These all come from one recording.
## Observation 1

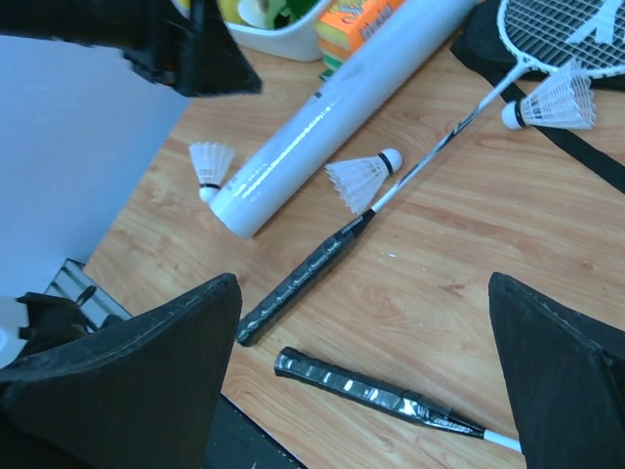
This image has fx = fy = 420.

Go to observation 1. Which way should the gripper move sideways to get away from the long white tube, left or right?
Left.

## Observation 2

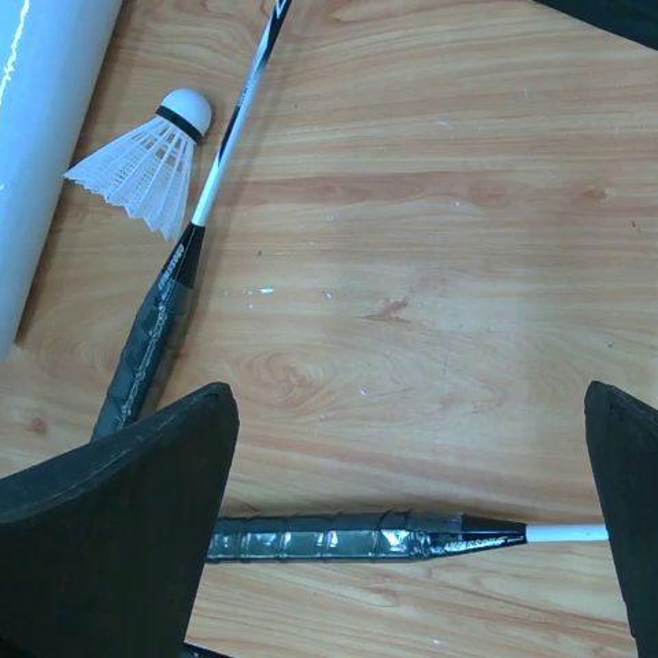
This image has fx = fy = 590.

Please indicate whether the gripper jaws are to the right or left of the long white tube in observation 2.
Right.

